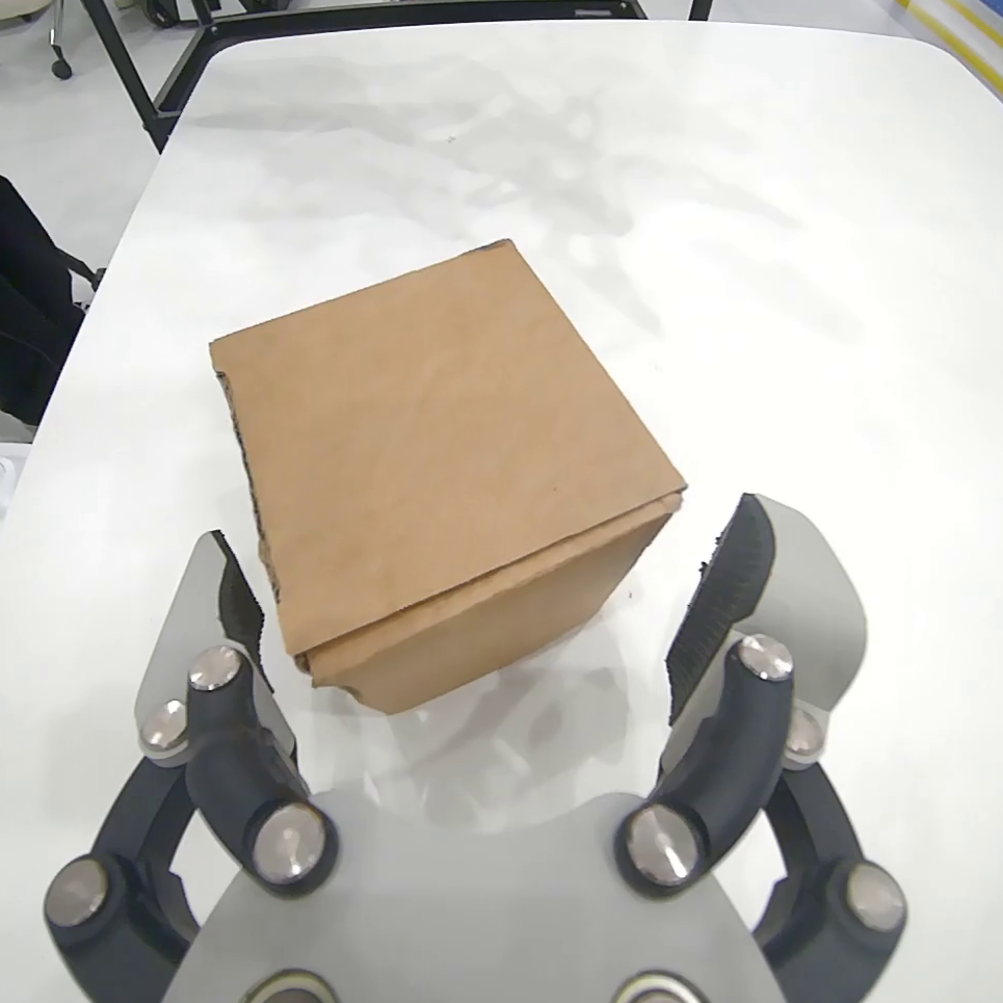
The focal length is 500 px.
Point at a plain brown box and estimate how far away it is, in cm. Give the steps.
Pixel: (432, 474)
Edge pixels: (259, 542), (635, 412)
Size in pixels = √((635 - 259)² + (542 - 412)²) = 398 px
Real size ≈ 8.0 cm
Distance from the camera = focal length × real size / size in pixels = 500 × 8.0 / 398 = 10.1 cm
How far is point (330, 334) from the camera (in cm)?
12.0
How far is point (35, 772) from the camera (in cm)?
15.5
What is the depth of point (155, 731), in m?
0.08
